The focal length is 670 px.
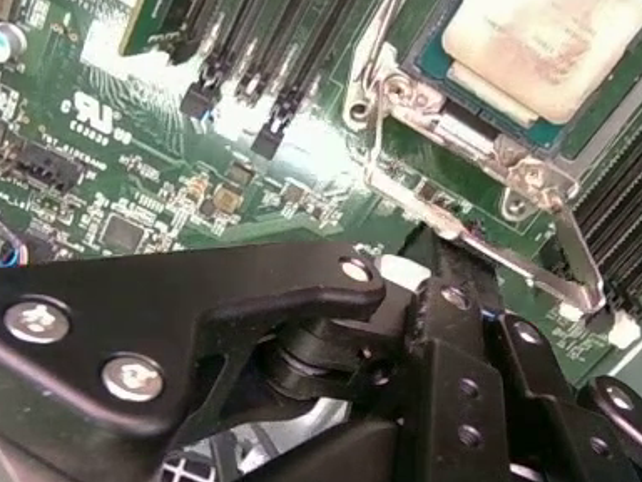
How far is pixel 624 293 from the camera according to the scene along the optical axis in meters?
0.201

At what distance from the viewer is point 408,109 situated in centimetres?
18.5

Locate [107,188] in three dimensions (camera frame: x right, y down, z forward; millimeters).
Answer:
(-64, -16, 212)

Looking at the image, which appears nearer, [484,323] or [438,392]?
[438,392]

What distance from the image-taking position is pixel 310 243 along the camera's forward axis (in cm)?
11.9

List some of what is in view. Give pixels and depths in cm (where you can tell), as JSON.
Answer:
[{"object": "cpu cover", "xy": [447, 121], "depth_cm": 18.5}, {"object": "thin locking lever", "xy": [584, 258]}]

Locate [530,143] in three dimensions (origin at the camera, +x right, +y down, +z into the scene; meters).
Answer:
(0.059, -0.028, 0.185)

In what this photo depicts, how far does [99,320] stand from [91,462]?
17 millimetres

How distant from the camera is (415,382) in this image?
9.1cm

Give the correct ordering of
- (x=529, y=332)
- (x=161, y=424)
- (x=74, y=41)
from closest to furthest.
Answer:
1. (x=161, y=424)
2. (x=529, y=332)
3. (x=74, y=41)

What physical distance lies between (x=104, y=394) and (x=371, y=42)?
13.6 cm

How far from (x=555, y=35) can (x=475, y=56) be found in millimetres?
21

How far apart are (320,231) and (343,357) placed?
0.105m

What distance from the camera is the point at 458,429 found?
3.17 inches

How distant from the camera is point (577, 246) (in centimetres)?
18.9

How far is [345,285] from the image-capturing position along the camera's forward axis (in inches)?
4.43

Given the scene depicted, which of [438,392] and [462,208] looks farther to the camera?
[462,208]

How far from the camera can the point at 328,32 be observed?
0.594ft
